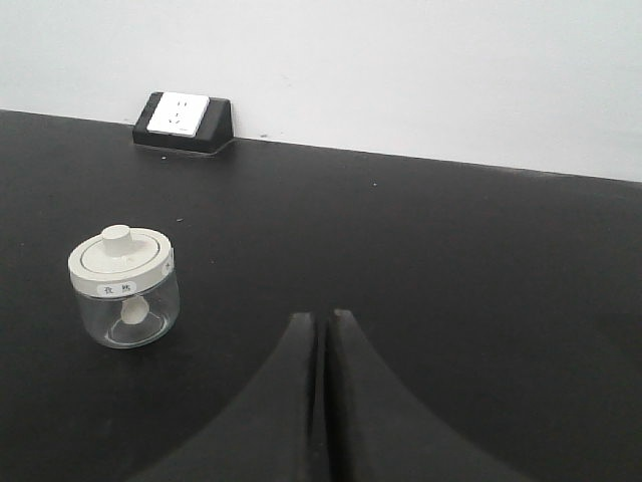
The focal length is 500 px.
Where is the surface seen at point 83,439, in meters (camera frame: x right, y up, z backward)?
(-0.169, -0.151, -0.351)

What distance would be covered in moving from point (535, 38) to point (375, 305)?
1.550 feet

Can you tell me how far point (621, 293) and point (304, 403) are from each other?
539 mm

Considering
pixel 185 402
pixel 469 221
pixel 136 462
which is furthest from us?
pixel 469 221

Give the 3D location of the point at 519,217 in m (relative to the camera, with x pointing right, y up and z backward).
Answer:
(0.258, 0.011, -0.656)

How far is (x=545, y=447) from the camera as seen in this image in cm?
35.5

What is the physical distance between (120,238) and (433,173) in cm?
51.2

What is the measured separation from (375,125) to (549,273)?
388 mm

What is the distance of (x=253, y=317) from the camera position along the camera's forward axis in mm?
467

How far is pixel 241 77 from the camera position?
32.98 inches

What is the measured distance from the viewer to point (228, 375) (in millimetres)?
405

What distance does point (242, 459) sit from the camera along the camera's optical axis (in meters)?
0.066

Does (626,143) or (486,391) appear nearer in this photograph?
(486,391)

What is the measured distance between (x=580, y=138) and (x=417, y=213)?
0.306 metres

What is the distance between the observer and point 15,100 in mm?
968

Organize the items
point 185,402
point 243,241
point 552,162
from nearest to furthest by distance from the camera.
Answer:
point 185,402 → point 243,241 → point 552,162

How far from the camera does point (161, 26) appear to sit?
825 mm

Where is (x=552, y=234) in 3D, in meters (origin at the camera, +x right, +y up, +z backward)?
(0.284, -0.011, -0.620)

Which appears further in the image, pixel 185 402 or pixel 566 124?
pixel 566 124

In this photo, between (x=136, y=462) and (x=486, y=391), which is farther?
(x=486, y=391)

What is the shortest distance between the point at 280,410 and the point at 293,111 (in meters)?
0.802

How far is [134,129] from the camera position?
83.6 centimetres

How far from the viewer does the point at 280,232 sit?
604 mm
